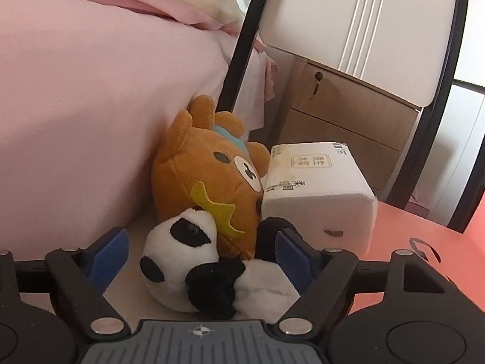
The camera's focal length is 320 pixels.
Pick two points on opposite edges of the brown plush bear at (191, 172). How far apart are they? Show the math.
Real span ≈ 8.6 cm
Endpoints: (152, 166), (261, 183)
Span in the image = sqrt((261 - 152)^2 + (183 - 166)^2) = 110 px
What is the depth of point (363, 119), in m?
0.86
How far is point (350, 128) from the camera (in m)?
0.88
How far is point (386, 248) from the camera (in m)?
0.27
